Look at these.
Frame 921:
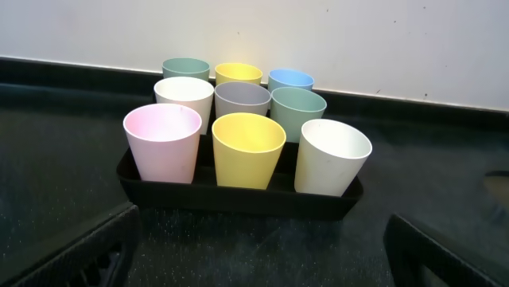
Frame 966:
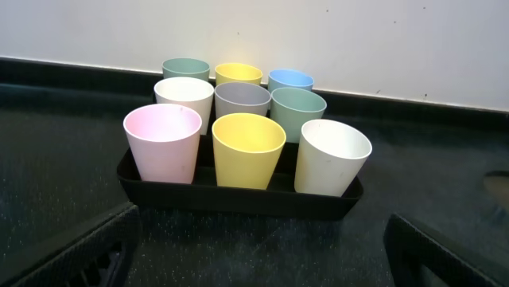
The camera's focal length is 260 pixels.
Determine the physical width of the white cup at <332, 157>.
About 69 millimeters
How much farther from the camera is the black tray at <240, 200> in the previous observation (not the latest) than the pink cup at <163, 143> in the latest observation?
41 millimeters
